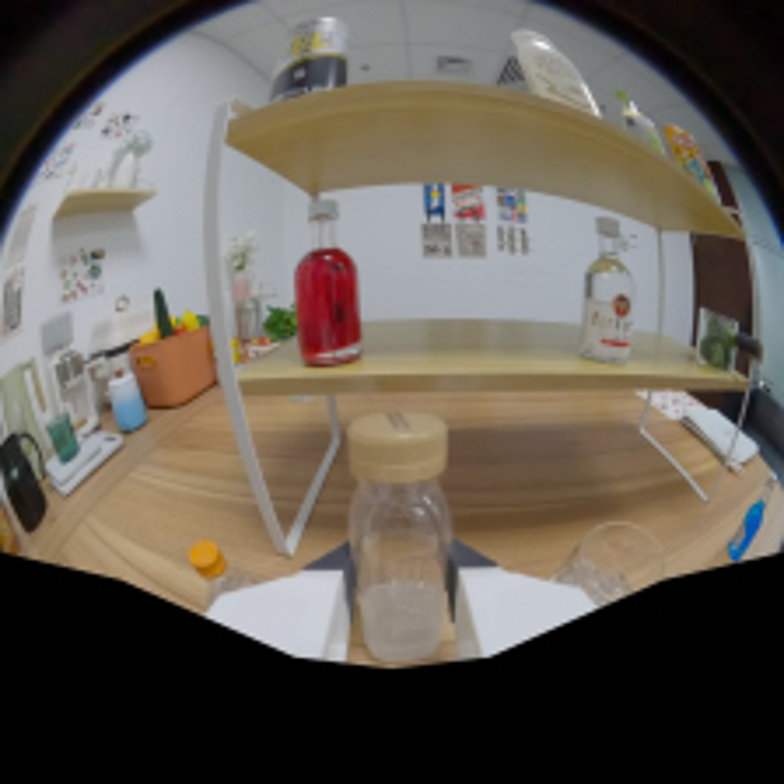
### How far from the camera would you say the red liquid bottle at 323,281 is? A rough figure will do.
156 mm

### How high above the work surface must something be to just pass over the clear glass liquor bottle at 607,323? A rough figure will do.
250 mm

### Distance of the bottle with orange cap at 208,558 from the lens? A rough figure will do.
109 mm

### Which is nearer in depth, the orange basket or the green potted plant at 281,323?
the orange basket

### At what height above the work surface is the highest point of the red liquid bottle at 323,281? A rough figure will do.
251 mm

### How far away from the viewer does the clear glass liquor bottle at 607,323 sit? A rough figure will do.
152 mm

